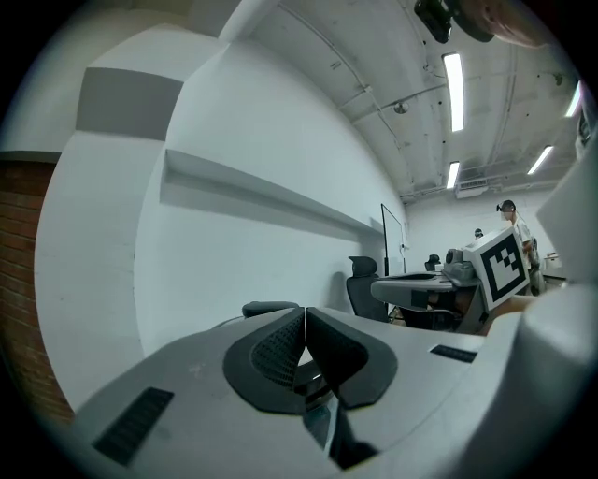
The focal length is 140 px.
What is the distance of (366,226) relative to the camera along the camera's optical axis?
139.6 cm

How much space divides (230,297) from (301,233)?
554 mm

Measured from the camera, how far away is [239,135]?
1.653 ft

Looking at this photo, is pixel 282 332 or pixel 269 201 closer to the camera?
pixel 282 332

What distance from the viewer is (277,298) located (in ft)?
2.390

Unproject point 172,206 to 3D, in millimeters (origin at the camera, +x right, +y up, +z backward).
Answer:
(-514, 129, -438)

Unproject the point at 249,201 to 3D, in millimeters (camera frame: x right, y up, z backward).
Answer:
(-264, 190, -683)

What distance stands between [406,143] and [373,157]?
92.5 centimetres

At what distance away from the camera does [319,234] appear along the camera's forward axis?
1.031 m

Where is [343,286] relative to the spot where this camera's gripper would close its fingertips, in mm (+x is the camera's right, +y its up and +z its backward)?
(362, -373, -1079)

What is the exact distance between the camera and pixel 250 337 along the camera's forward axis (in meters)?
0.062

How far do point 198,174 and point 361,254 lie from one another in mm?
1556

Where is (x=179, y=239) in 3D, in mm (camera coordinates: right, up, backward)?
(-478, -5, -453)

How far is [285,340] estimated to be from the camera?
0.076 metres

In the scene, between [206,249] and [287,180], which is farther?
[287,180]

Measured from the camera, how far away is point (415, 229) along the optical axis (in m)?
3.762

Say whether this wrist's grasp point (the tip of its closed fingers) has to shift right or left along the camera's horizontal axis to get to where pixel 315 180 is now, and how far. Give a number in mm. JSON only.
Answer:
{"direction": "right", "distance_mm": 76}

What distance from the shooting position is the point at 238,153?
19.64 inches

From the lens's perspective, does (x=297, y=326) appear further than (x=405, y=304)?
No

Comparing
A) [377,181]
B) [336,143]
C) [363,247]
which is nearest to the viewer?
[336,143]

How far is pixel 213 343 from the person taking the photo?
5.3cm

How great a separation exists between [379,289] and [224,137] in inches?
27.13

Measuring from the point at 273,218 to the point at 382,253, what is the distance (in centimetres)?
198.5

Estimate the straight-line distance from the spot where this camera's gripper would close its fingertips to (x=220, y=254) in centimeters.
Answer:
57.9

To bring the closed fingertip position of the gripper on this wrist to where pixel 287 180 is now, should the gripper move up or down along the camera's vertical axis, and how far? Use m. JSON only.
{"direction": "up", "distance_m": 0.345}

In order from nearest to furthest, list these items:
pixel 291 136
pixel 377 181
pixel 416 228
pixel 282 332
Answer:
1. pixel 282 332
2. pixel 291 136
3. pixel 377 181
4. pixel 416 228

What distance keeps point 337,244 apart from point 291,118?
1.013 metres
